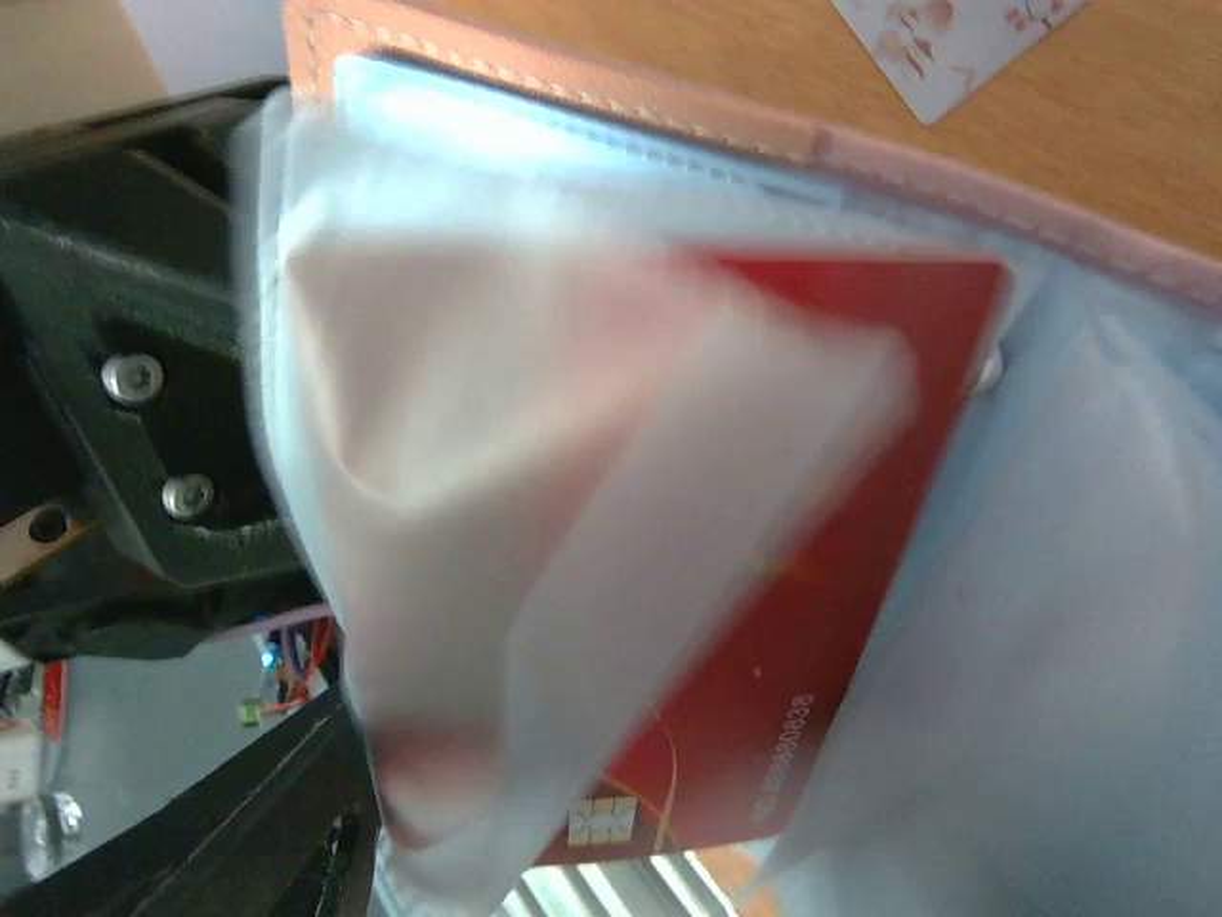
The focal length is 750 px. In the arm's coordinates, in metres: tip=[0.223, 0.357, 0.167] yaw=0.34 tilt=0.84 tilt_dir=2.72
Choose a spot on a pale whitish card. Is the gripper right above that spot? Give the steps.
Pale whitish card: at (940, 48)
Going straight down, the gripper lands at: (610, 719)
Error right in the image ≈ 0.005 m
Error up in the image ≈ 0.169 m
Image right, in the arm's axes = (cos(yaw), sin(yaw)) = (cos(0.34), sin(0.34)) = (0.943, 0.333)
Image up, in the arm's axes = (-sin(yaw), cos(yaw)) = (-0.333, 0.943)
Move = error right * image right + error up * image up = 0.005 * (0.943, 0.333) + 0.169 * (-0.333, 0.943) = (-0.052, 0.161) m
Goal = tip + move = (0.223, 0.357) + (-0.052, 0.161) = (0.171, 0.518) m
Length of the move = sqrt((-0.052)^2 + 0.161^2) = 0.169 m
Lined up (within 0.02 m)? 0.169 >= 0.02, so no
